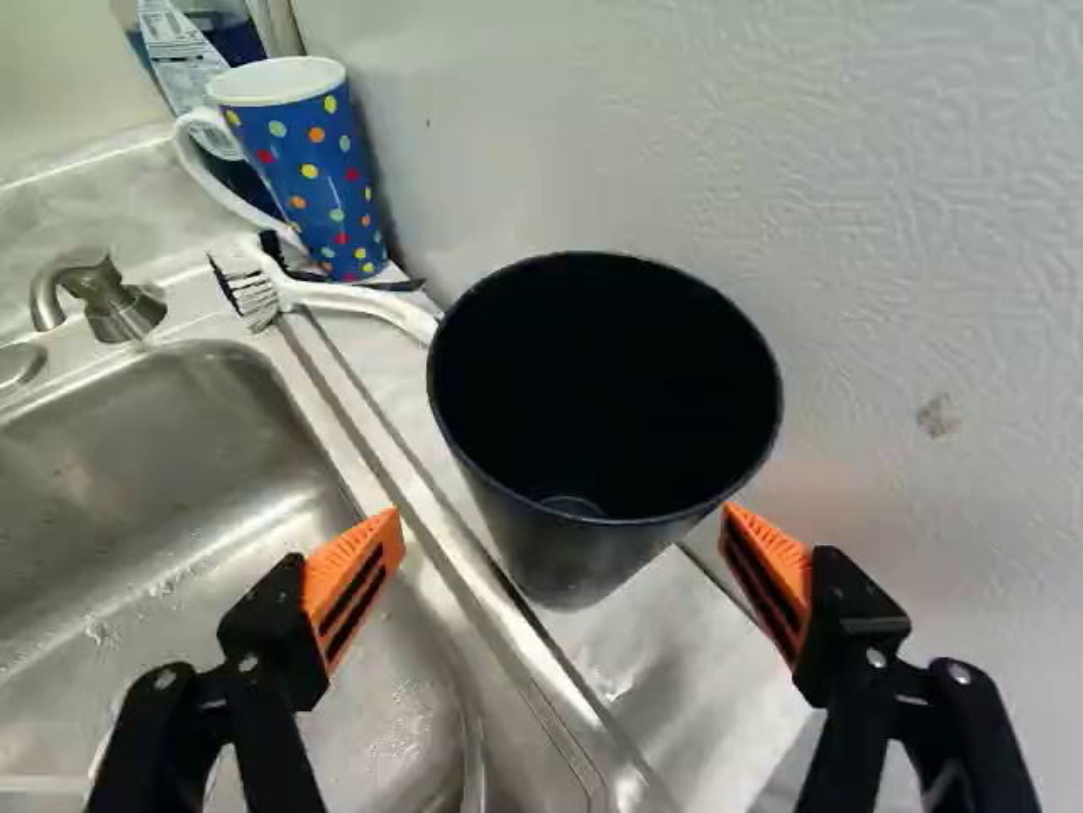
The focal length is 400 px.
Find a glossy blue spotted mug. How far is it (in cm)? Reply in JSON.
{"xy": [283, 109], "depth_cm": 24.7}
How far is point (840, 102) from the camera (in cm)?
8.9
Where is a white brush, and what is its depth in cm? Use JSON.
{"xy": [258, 287], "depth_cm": 30.2}
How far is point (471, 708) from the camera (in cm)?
19.8
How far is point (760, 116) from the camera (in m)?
0.103
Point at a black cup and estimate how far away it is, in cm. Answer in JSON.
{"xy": [606, 393], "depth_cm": 16.4}
